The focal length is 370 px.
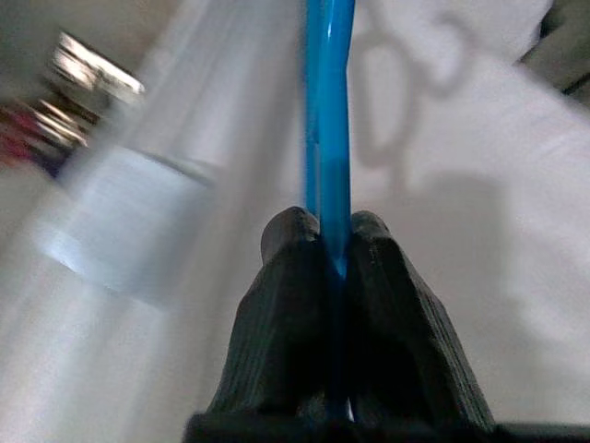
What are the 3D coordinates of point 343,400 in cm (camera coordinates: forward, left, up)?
(7.0, -0.9, -3.5)

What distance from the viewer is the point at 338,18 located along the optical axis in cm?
8.7

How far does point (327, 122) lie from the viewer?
87 millimetres

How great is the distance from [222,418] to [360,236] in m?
0.042

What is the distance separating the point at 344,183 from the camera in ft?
0.282

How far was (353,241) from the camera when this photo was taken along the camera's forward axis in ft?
0.255

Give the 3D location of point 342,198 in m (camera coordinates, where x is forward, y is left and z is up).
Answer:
(0.084, -0.010, 0.004)

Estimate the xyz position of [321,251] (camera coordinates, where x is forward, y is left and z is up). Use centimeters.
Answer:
(7.5, -0.5, -0.7)

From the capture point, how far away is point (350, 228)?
0.082 metres

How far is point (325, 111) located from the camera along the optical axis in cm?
8.7

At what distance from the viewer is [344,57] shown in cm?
8.8

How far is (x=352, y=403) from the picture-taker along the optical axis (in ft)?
0.228

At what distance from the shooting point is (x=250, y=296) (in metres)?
0.068
